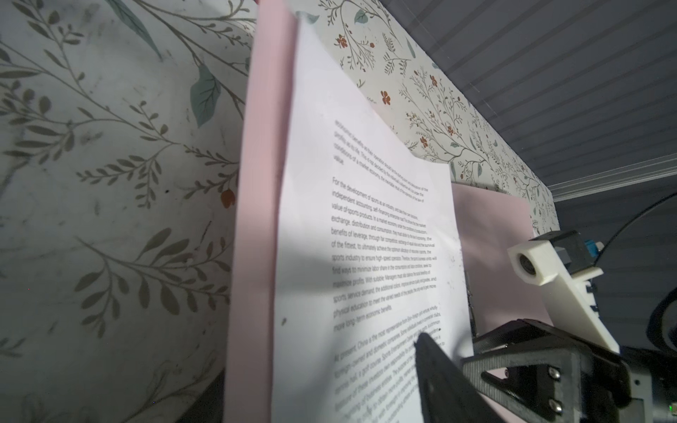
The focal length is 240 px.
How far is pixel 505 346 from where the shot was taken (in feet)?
0.695

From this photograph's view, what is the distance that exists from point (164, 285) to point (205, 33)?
148mm

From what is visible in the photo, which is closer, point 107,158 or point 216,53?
point 107,158

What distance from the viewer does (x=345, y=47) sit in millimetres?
246

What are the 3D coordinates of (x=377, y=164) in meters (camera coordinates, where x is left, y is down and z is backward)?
(-0.025, -0.028, -0.151)

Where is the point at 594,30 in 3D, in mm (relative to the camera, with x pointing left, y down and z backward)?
(-390, -259, -362)

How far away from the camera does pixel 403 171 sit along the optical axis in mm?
192

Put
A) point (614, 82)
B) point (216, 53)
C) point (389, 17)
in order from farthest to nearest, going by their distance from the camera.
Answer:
1. point (614, 82)
2. point (389, 17)
3. point (216, 53)

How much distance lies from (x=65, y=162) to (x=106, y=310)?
6.2 cm

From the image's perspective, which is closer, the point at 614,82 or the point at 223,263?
the point at 223,263

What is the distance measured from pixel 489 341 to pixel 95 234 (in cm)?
28.5

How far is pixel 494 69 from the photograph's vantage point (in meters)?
0.434

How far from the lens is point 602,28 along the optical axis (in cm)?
35.9

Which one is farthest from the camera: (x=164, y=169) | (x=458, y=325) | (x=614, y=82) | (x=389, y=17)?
(x=614, y=82)

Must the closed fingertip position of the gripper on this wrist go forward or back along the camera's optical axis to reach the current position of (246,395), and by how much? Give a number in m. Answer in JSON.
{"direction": "back", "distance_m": 0.026}

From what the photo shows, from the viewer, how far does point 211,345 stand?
0.119 metres

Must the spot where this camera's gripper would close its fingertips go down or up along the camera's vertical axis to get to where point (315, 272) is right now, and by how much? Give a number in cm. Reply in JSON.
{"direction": "up", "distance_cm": 2.8}

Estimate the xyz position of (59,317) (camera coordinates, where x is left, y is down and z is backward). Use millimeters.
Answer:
(108, 38, -92)

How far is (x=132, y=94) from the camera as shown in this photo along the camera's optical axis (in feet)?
0.403

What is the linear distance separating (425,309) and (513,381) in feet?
0.353

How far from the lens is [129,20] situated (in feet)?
0.426

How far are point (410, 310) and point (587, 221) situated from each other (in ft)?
2.786

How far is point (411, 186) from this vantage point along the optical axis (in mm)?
200

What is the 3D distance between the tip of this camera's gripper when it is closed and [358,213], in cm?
6.1

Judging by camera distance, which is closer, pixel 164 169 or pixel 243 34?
pixel 164 169

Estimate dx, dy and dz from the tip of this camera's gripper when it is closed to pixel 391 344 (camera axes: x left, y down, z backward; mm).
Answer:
(-32, 22, -46)

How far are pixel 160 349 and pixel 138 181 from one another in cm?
7.5
